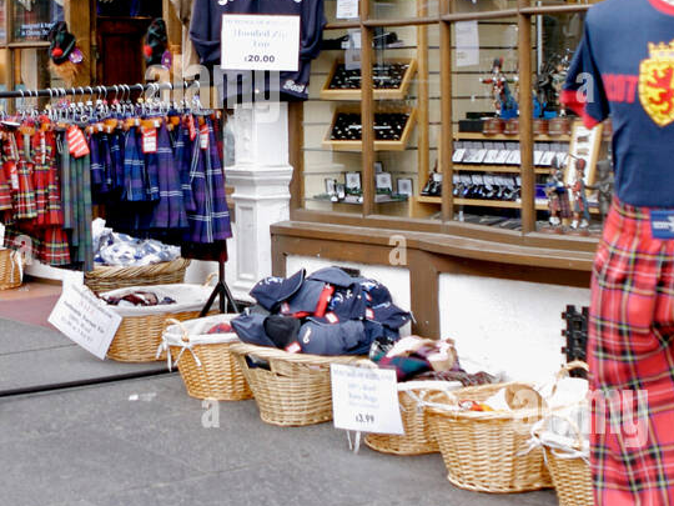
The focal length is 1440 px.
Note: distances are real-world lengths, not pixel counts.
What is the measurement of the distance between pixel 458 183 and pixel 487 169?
0.64 ft

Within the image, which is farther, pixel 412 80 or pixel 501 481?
pixel 412 80

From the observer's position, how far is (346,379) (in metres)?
5.85

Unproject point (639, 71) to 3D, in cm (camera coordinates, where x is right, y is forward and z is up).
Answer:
(75, 366, 46)

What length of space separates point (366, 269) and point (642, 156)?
3663 millimetres

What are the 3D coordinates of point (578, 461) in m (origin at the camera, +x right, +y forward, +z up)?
(0.85, 5.25, -0.73)

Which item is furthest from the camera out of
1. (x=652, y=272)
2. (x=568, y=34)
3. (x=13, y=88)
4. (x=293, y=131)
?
(x=13, y=88)

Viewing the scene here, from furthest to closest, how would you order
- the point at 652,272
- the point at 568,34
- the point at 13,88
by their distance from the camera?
the point at 13,88, the point at 568,34, the point at 652,272

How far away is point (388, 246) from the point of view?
712 centimetres

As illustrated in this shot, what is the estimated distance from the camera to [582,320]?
6143mm

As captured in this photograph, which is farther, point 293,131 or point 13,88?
point 13,88

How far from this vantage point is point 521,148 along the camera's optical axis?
6567 mm

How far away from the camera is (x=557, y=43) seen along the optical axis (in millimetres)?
6476

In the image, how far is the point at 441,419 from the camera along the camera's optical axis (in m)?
5.61

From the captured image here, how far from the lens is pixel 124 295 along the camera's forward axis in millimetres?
7791

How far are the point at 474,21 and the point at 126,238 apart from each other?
3228 mm

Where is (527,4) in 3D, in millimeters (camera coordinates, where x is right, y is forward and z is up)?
(853, 6499, 1117)

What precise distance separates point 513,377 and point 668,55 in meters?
3.05

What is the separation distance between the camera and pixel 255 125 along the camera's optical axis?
25.1 feet

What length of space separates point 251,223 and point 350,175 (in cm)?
60

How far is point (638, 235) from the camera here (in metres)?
3.69

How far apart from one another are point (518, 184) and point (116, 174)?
79.1 inches

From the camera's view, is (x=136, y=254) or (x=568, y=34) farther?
(x=136, y=254)
